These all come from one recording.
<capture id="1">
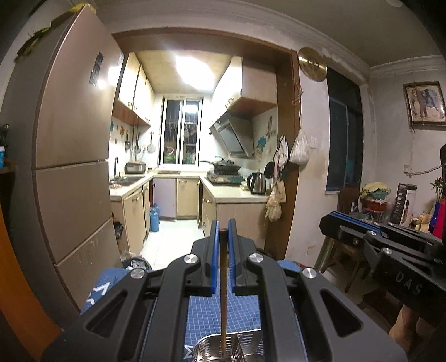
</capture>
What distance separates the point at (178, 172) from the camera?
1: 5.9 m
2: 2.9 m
2
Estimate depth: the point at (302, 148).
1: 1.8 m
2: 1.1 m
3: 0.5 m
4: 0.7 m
2
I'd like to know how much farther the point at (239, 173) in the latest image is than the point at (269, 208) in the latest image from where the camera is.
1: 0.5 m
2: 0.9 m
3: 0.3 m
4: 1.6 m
2
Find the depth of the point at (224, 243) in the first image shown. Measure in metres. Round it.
0.1 m.
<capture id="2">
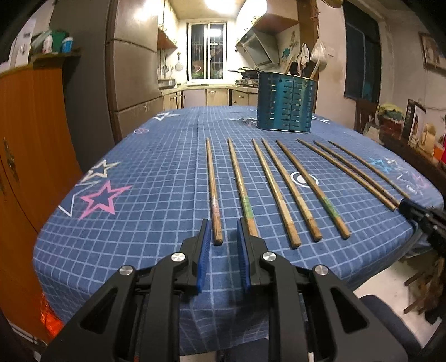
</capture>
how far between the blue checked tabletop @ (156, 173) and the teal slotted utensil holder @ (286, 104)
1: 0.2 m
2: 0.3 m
2
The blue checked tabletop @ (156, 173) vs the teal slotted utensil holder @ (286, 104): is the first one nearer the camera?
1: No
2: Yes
2
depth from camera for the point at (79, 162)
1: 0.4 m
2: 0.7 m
2
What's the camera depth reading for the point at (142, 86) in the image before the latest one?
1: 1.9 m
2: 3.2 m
1
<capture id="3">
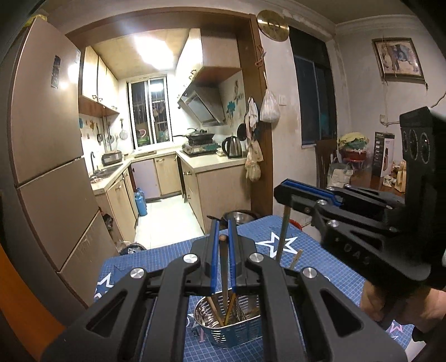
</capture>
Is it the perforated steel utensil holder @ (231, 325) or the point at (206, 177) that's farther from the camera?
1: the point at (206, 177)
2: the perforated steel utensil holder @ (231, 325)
1
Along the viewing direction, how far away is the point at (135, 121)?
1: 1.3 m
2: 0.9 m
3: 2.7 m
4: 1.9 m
3
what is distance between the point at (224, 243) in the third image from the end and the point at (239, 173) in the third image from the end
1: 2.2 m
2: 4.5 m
1
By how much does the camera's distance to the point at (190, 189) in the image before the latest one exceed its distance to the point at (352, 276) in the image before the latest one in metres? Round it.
0.1 m.
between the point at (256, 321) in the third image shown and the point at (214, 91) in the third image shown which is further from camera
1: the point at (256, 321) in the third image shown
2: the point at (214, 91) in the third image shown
2
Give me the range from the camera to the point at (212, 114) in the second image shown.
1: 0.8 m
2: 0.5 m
2
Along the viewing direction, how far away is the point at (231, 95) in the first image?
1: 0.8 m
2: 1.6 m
2
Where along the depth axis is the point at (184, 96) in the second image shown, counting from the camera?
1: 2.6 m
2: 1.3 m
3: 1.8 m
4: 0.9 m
1
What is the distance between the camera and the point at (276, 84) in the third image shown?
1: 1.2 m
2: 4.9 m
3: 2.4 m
1
